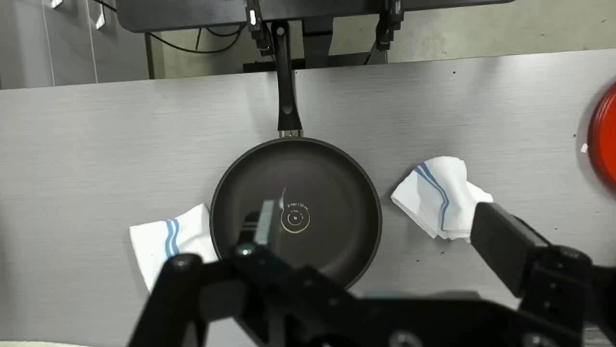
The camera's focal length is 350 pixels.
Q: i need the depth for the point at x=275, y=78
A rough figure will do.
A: approximately 673 mm
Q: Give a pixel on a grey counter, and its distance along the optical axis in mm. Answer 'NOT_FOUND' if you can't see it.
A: x=86, y=144, 705 mm
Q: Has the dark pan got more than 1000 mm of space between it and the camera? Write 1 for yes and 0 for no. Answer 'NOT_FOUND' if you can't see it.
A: 0
